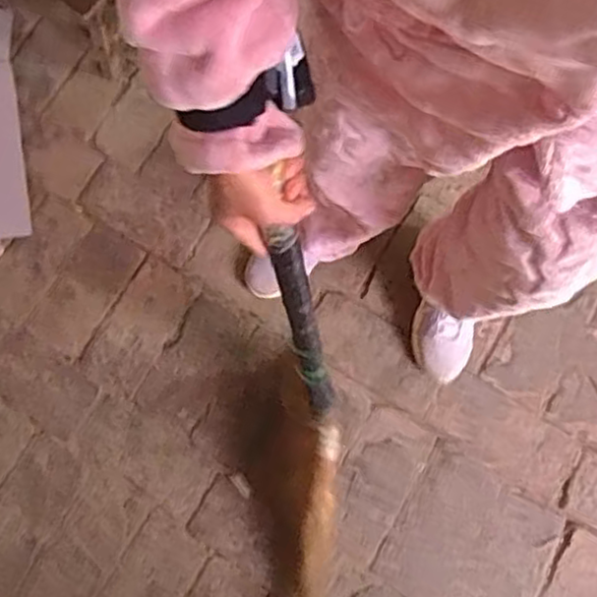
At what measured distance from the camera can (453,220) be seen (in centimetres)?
86.8

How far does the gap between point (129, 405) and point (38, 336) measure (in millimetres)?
203

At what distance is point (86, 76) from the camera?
123.6cm

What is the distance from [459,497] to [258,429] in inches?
13.25

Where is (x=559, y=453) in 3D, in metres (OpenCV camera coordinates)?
(0.404, 0.241, 1.200)

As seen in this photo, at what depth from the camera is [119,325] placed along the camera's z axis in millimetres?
1177

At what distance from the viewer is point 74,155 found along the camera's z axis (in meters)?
1.226

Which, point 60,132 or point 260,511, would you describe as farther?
point 60,132

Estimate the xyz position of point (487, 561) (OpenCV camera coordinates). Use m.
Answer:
(0.283, 0.404, 1.172)

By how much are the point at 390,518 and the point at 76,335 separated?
1.973 ft

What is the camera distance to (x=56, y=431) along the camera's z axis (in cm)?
113.5

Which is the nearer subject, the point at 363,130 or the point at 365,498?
the point at 363,130

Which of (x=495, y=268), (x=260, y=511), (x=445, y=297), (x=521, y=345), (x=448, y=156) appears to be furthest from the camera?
(x=521, y=345)

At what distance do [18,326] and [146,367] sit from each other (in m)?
0.242

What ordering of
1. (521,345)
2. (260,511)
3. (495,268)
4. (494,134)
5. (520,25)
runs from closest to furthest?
(520,25), (494,134), (495,268), (260,511), (521,345)

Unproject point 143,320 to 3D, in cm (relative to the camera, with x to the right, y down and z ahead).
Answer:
(-27.9, 3.7, 118.3)

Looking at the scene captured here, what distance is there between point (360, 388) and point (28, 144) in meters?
0.755

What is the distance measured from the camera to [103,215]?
1.210 meters

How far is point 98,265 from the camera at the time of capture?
3.911ft

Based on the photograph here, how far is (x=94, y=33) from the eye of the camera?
1064 millimetres

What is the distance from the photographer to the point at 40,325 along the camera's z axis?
116.3 cm

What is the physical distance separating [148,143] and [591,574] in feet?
3.337

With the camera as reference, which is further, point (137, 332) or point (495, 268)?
point (137, 332)
